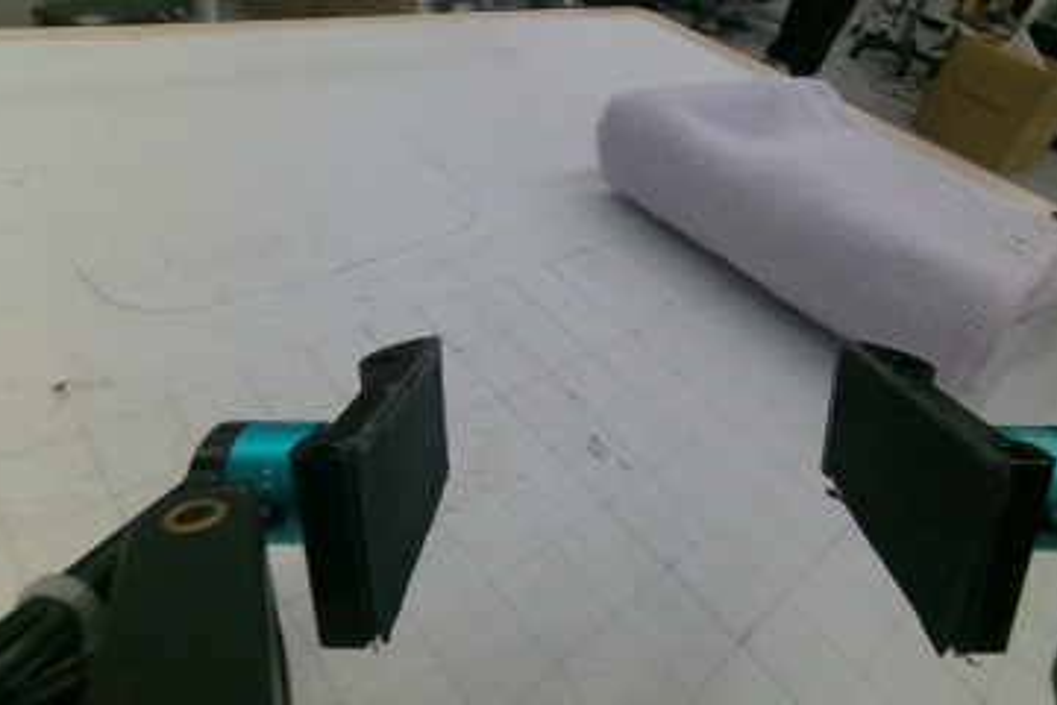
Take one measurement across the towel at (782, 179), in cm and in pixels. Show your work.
Real span ~ 17.4 cm
Opposite edges: (636, 92), (1019, 320)
Span in pixels = sqrt((1019 - 636)**2 + (320 - 92)**2) = 446 px
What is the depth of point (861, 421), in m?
0.094
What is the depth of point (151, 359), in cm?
18.2
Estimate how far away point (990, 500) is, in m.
0.068
